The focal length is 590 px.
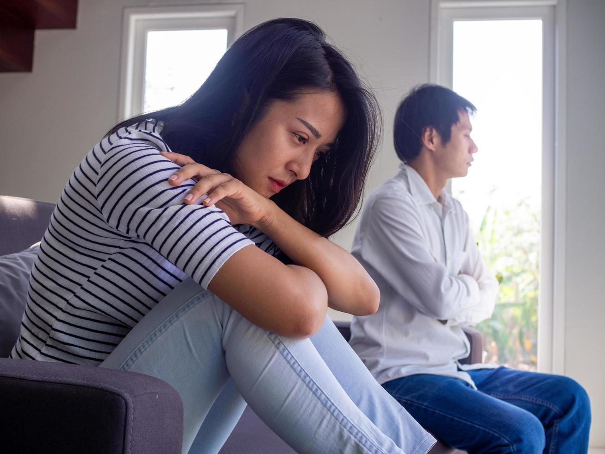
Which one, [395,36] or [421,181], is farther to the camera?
[395,36]

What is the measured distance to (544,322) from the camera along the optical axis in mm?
3215

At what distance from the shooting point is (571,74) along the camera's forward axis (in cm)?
322

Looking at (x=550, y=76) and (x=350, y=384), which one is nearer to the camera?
(x=350, y=384)

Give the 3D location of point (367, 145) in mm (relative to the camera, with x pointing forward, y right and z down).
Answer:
(1283, 141, -178)

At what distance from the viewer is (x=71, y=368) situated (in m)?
0.79

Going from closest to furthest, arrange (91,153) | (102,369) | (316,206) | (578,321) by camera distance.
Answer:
(102,369) < (91,153) < (316,206) < (578,321)

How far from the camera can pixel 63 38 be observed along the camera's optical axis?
3.64 m

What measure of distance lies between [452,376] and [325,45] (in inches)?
39.4

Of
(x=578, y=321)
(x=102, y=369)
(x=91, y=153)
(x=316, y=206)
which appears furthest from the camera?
(x=578, y=321)

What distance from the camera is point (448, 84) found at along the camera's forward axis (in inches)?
133

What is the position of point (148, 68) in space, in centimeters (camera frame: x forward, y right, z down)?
(367, -96, -99)

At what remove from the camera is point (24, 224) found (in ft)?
5.39

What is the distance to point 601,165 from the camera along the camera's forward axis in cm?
315

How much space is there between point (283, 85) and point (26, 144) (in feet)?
10.0

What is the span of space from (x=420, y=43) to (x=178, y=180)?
2.75 metres

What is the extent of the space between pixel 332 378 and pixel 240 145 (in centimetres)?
48

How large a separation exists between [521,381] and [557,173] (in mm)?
1730

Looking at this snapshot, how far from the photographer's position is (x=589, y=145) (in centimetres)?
317

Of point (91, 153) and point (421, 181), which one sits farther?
point (421, 181)

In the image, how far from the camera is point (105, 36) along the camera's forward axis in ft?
11.8

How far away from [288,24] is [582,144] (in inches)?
99.9

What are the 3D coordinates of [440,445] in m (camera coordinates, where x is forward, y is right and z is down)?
(1.54, 0.36, 0.57)
